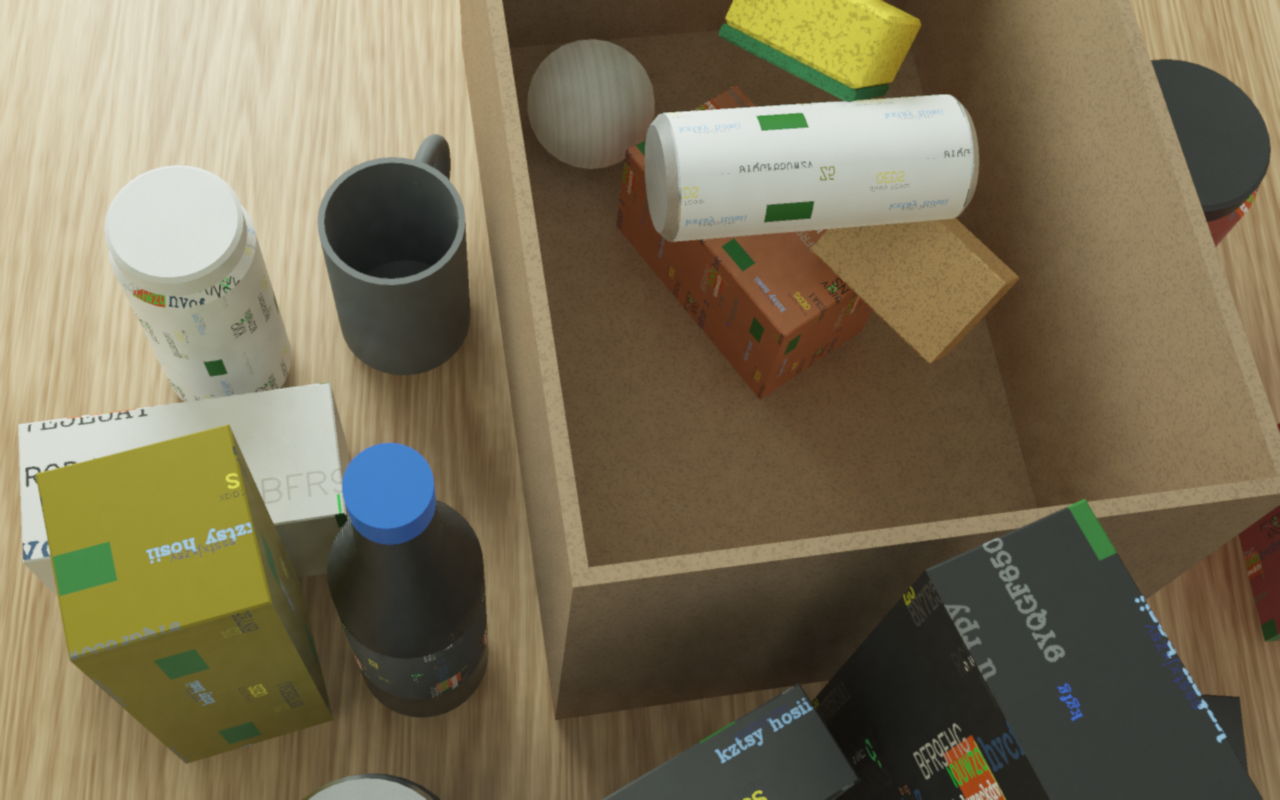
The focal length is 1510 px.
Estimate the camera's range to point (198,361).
685 mm
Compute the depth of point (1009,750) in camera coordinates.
423 mm
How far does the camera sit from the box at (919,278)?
678 mm
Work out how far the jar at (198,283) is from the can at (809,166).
256 mm
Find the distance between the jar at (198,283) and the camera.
627 mm
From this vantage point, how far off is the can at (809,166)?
618 mm
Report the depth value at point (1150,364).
624 mm
